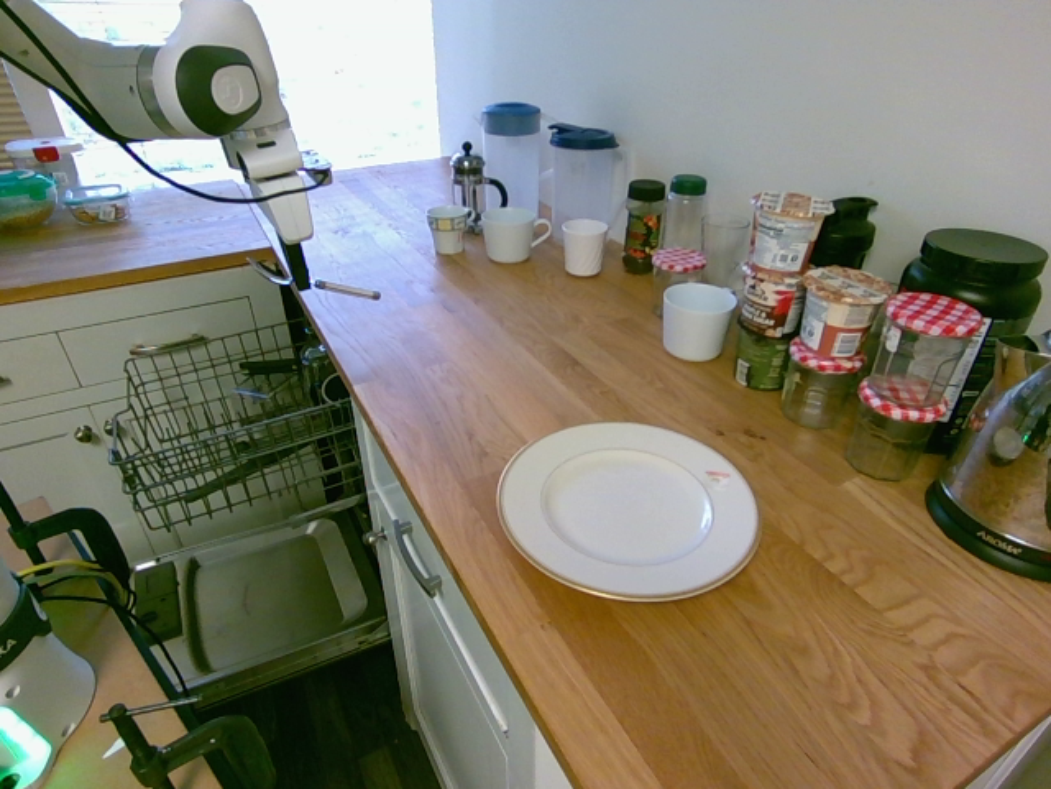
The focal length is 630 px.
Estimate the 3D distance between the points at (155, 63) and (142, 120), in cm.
6.3
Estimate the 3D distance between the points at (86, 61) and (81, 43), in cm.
1.6
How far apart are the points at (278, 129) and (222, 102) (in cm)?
10.1
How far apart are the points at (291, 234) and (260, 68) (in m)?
0.182
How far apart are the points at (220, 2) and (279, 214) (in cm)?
21.8
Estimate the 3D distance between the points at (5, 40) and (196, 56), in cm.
15.1
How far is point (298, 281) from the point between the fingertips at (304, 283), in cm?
1.6
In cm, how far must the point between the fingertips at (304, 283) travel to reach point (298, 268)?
3.2
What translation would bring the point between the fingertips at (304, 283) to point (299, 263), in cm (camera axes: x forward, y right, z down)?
-3.1, 0.4, -2.2
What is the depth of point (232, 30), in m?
0.675
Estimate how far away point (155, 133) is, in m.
0.671
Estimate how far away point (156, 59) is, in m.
0.623
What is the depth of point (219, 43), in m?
0.659
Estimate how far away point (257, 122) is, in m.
0.731
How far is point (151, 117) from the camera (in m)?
0.647
